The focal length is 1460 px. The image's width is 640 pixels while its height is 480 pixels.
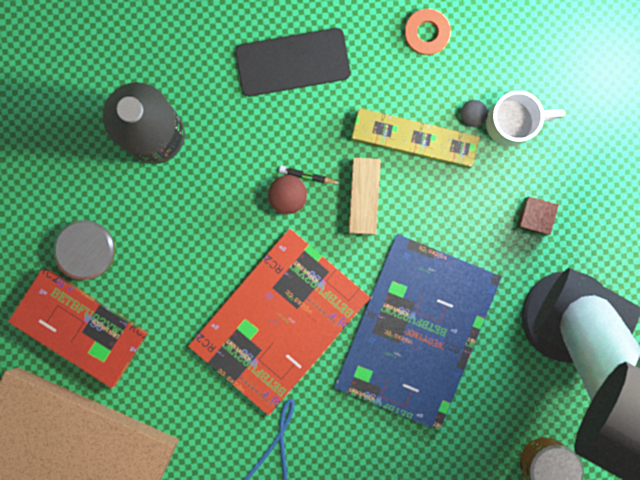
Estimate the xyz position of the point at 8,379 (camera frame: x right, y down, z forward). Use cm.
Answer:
(-42.8, 19.2, 200.0)

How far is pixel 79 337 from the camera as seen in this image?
2.062 metres

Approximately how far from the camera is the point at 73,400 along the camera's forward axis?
2018 millimetres

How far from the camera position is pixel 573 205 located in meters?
2.114

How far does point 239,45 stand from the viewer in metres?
2.106

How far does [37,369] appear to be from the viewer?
209.8cm

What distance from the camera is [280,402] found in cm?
208.6

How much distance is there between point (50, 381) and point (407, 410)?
1.692 ft

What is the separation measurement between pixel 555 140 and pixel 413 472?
523 mm

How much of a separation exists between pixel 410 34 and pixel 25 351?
719mm

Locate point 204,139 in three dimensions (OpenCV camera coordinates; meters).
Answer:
(-0.167, -0.146, 2.110)

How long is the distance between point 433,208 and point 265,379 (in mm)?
346

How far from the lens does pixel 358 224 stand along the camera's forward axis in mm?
2066

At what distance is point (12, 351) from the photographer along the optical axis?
209.8 centimetres
